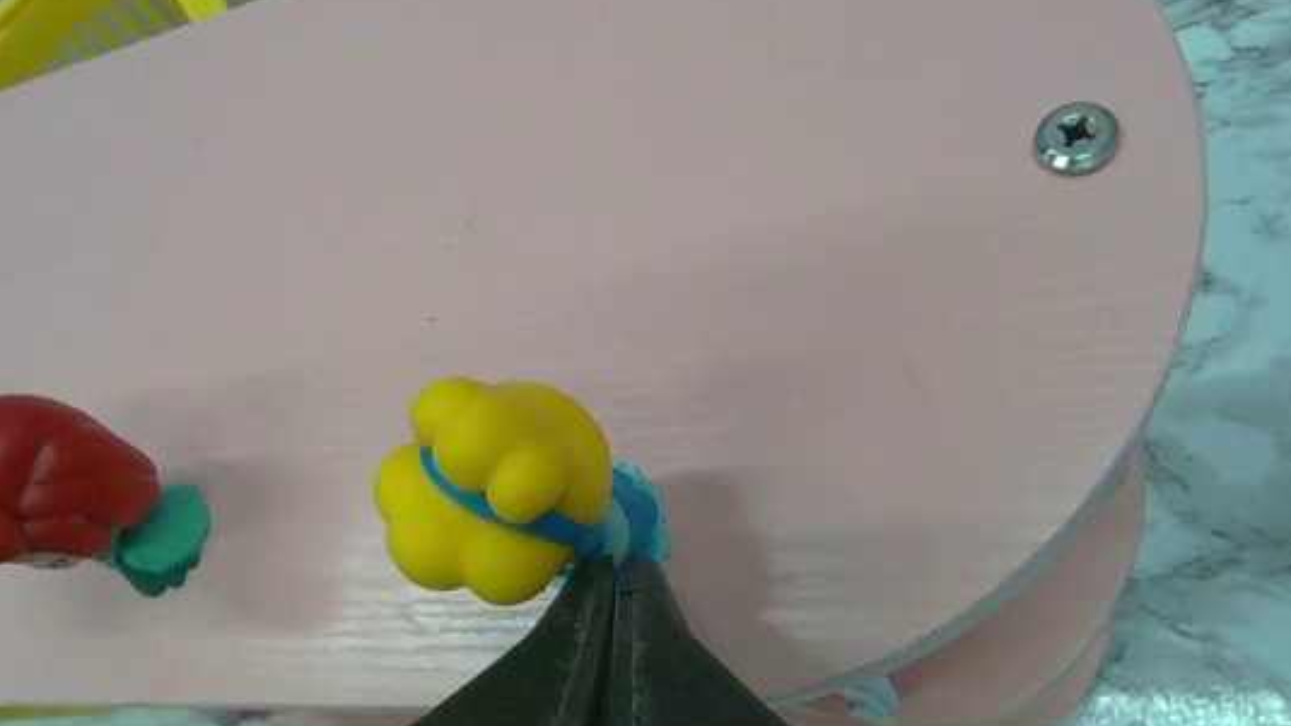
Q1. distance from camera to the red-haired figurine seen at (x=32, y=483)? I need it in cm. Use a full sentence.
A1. The distance between the lens and the red-haired figurine seen at (x=32, y=483) is 16.5cm.

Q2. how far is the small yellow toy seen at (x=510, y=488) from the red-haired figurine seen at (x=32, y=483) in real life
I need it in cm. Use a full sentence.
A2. distance from the red-haired figurine seen at (x=32, y=483) to the small yellow toy seen at (x=510, y=488) is roughly 10.6cm

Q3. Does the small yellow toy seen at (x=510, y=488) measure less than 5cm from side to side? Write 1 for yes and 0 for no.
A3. 1

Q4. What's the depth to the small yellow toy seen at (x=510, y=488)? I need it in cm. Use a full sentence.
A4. The small yellow toy seen at (x=510, y=488) is at a depth of 11.3cm.

